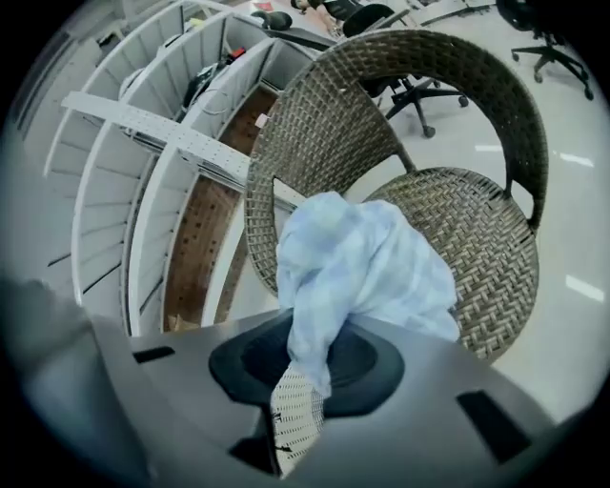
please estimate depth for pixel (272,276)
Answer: It's 319 mm away.
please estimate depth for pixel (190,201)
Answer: It's 964 mm away.
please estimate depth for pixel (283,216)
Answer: It's 1315 mm away.
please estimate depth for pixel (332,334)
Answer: It's 77 mm away.
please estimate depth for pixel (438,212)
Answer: It's 208 mm away.
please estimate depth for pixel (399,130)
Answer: It's 773 mm away.
